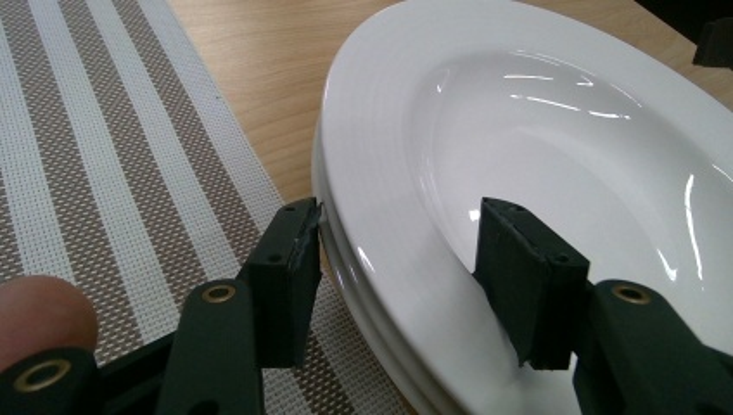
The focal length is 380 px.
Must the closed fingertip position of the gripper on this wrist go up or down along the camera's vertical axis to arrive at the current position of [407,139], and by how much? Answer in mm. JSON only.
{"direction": "up", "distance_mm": 28}

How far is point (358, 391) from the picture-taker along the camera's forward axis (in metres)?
0.118

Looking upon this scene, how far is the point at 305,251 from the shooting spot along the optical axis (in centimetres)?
7.7

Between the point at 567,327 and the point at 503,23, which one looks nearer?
the point at 567,327

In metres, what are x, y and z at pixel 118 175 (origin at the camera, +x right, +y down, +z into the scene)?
(-0.092, -0.012, 0.138)

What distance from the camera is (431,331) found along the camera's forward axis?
77 millimetres

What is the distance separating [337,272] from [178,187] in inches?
3.39

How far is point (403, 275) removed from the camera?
0.271 ft

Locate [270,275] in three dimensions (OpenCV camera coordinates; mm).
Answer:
(-17, 12, 68)

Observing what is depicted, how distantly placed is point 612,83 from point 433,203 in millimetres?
120

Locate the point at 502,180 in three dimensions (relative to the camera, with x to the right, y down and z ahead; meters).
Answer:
(0.060, -0.012, 0.166)

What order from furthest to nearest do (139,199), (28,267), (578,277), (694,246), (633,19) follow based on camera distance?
(633,19) → (694,246) → (139,199) → (28,267) → (578,277)

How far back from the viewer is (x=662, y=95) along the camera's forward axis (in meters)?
0.184

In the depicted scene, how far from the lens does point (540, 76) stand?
178 millimetres

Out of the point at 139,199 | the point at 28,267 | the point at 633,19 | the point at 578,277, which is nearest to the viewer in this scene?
the point at 578,277

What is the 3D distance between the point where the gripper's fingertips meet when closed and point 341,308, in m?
0.038

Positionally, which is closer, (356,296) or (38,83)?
(356,296)

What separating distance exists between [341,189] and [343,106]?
0.027 m

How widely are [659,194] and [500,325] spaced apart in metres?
0.153

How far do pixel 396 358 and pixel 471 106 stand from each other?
124 millimetres

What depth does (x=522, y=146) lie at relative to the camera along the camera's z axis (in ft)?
0.579

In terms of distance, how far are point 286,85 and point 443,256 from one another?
0.139 meters

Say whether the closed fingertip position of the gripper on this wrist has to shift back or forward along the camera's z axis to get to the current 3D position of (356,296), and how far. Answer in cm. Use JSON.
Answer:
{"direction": "back", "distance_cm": 2.7}

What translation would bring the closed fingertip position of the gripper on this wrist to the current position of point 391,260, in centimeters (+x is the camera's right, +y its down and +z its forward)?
(-0.4, 0.4, -3.0)

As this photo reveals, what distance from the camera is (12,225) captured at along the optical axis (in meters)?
0.119

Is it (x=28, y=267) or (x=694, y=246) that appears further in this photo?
(x=694, y=246)

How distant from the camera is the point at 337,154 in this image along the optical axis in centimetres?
9.4
